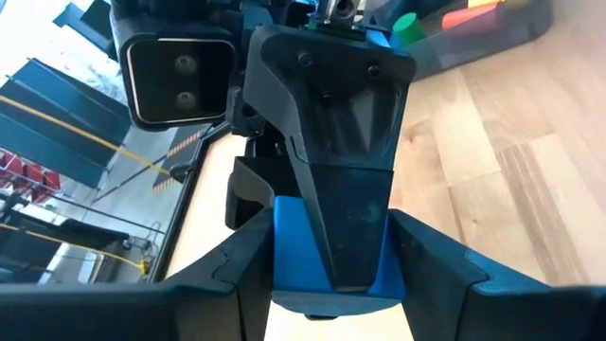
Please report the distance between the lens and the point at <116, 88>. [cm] Estimated at 434 centimeters.
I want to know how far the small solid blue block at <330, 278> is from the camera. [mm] Its depth is about 81 millimeters.
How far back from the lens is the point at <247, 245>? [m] Roughly 0.08 meters.
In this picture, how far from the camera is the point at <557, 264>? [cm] It's about 21 centimeters away.
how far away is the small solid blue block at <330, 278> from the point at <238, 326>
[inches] Around 1 inch, point to point.
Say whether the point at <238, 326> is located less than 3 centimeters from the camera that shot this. no
